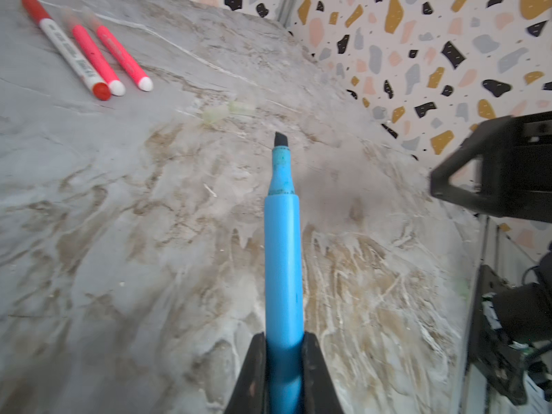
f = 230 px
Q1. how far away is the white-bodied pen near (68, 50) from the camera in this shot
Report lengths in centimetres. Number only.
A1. 25.8

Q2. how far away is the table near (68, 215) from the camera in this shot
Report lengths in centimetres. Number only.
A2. 18.3

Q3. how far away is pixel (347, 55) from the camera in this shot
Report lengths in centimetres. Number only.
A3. 63.2

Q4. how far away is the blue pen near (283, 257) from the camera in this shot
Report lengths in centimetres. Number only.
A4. 9.0

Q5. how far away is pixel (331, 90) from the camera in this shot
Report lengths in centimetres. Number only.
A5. 54.9

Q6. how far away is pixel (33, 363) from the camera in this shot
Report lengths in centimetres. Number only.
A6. 13.3

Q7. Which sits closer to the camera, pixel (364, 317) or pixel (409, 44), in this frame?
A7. pixel (364, 317)

